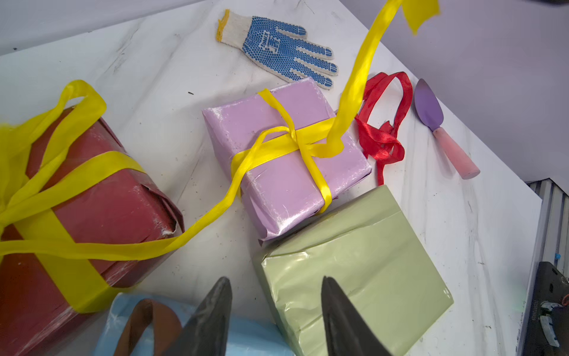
A guess about which side of the red ribbon @ [380, 144] the glove is on turned out incorrect. Which side was guessed, left or right? Return JSON.
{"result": "right"}
After turning the image 90 degrees clockwise, is the glove below or above the yellow ribbon @ [50, 236]? Return JSON.
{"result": "below"}
With x increasing to the right across the image, is the x-coordinate of the red ribbon @ [380, 144] greater than that of the yellow ribbon @ [50, 236]? Return JSON.
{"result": "yes"}
In a depth visualization where nearer surfaces are drawn brighter, which would appear brighter, the glove or the yellow ribbon @ [50, 236]? Return JSON.
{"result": "the yellow ribbon"}
If the two objects were slid sideways until they lined up along the camera's line of sight, which would block the other from view, the yellow ribbon @ [50, 236] or the glove? Return JSON.
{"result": "the yellow ribbon"}
